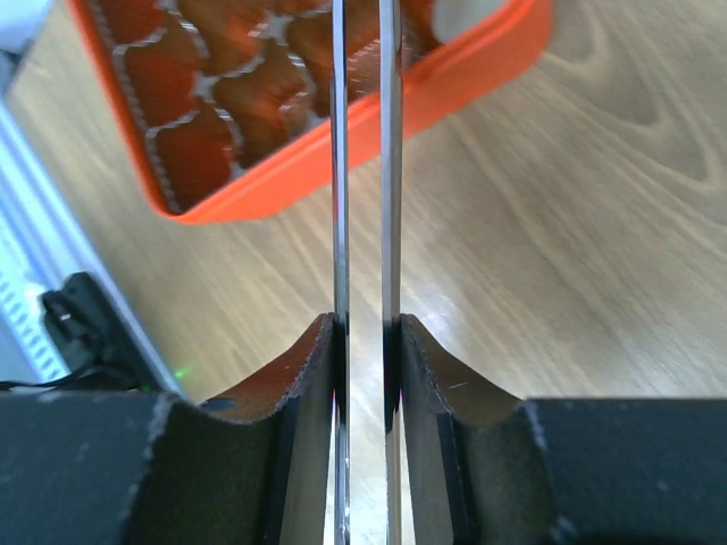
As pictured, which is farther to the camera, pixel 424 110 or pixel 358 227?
pixel 358 227

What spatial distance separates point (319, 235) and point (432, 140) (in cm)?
7.6

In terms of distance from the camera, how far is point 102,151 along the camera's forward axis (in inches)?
11.70

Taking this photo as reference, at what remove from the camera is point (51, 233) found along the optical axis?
1.080 ft

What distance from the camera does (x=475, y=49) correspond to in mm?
144

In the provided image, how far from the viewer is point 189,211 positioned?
0.193 m

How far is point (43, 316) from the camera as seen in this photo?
322mm

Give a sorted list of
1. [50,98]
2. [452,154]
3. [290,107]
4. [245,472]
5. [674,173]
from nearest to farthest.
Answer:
[245,472], [674,173], [452,154], [290,107], [50,98]

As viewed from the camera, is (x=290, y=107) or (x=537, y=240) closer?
(x=537, y=240)

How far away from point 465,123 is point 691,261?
10.6 cm

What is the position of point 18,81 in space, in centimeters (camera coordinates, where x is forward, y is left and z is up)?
(32.4, 25.8, 14.4)

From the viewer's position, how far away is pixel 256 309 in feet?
0.855

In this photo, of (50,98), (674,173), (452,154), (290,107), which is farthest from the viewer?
(50,98)

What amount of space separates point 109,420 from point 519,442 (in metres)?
0.035

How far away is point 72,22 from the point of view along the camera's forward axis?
293 mm

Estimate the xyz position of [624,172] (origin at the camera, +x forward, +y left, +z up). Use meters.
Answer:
(0.174, -0.101, 0.041)

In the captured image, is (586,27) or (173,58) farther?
(173,58)

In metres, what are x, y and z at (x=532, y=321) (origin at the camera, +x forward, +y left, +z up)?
(0.197, -0.073, -0.020)

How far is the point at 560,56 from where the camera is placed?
0.178 m

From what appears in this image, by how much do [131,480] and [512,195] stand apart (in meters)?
0.187

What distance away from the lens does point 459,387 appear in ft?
0.277

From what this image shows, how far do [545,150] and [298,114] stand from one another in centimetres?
11.8

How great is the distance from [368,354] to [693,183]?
0.160 metres
